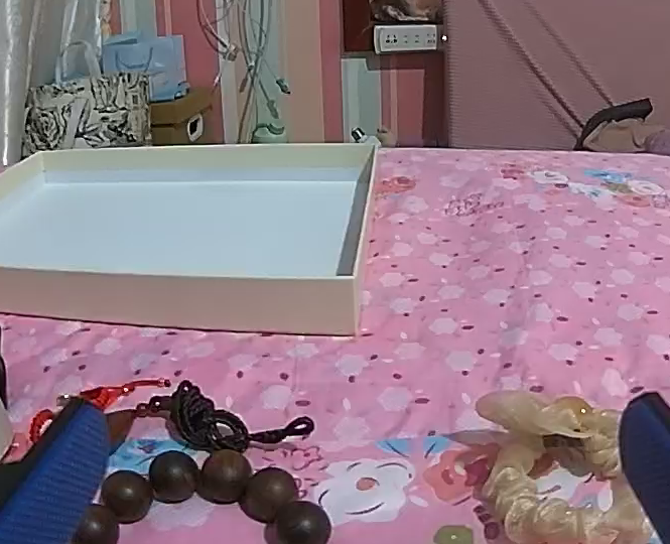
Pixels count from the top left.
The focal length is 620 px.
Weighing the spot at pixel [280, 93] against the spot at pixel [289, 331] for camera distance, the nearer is the spot at pixel [289, 331].
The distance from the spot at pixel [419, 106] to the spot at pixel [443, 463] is 127 cm.
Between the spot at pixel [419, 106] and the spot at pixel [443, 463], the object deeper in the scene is the spot at pixel [419, 106].
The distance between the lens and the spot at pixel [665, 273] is 34 cm.
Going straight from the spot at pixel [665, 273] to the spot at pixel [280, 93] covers 118 cm.
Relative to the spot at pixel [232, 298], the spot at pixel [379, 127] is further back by 112 cm.
